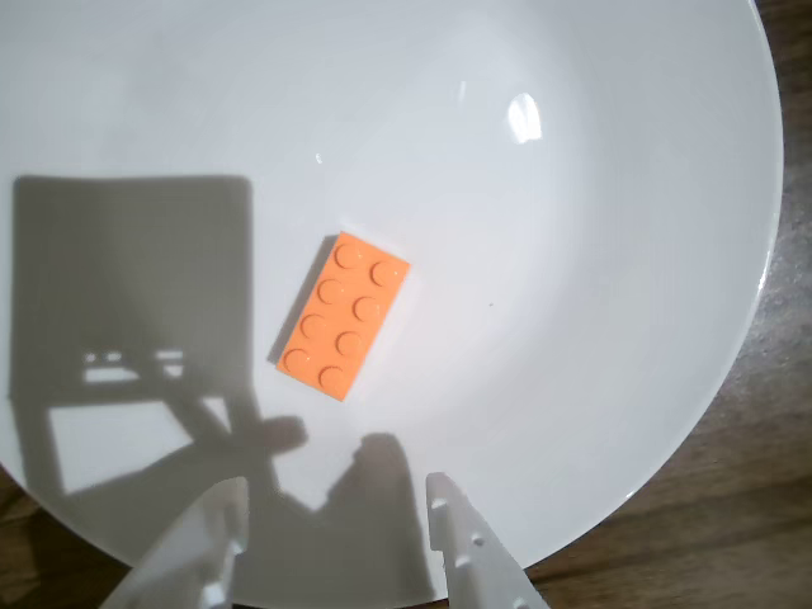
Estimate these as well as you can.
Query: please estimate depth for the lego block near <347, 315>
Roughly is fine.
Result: around 4 inches
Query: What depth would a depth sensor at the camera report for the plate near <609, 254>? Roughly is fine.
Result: around 4 inches
